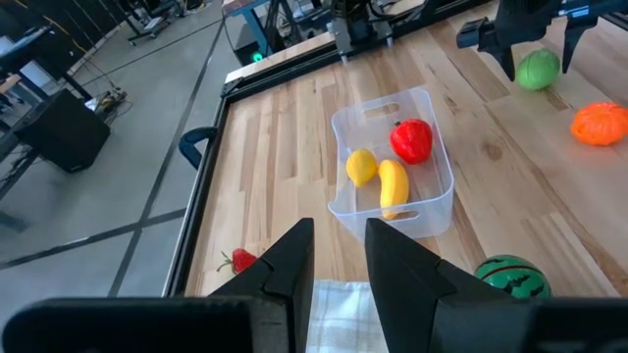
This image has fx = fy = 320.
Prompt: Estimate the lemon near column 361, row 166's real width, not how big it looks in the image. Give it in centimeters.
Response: 4.9 cm

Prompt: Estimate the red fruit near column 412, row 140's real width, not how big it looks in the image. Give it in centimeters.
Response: 5.8 cm

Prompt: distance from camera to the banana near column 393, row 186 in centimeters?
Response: 42.1 cm

